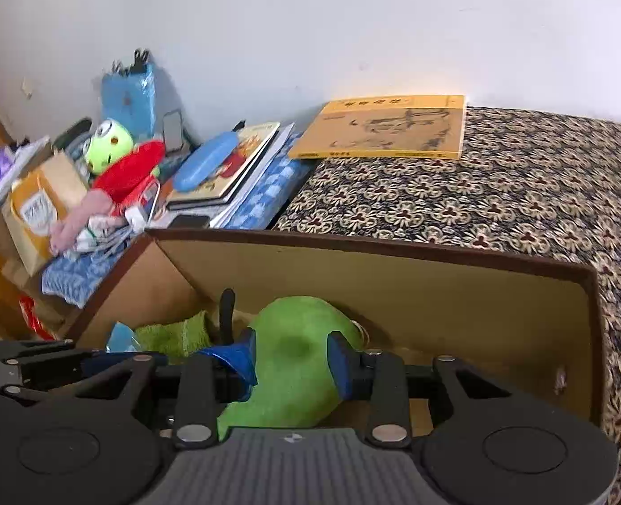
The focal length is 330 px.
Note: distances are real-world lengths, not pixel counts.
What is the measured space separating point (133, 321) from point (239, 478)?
26.0 centimetres

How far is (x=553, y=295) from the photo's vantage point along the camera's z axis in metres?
0.13

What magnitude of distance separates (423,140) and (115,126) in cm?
62.8

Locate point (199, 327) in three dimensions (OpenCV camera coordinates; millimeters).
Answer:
(-90, 61, 257)

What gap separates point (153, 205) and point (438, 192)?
494 mm

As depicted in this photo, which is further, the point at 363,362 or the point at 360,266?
the point at 360,266

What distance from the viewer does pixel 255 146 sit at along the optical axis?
0.56 metres

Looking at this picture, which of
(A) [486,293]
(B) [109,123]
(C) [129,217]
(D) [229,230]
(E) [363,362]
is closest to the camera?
(E) [363,362]

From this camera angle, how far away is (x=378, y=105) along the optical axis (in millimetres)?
516

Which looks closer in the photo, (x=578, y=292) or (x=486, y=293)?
(x=578, y=292)

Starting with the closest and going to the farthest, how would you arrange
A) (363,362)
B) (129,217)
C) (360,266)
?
(363,362) < (360,266) < (129,217)

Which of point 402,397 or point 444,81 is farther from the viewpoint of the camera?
point 444,81

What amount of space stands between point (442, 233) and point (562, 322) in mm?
181

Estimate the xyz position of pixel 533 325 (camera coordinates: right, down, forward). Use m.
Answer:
(0.126, 0.041, 0.154)

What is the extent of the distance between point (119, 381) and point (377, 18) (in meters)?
0.56

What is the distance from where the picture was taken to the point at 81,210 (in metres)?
0.54

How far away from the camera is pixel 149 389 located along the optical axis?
7.3 cm

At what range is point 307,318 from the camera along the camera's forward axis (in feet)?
0.65

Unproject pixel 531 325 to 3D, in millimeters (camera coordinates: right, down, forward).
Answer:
(126, 41, 155)

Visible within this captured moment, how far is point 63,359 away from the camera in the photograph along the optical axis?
0.14 m

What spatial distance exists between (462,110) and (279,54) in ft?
1.14

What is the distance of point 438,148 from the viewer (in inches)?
15.23

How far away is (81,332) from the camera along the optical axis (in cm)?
21.5
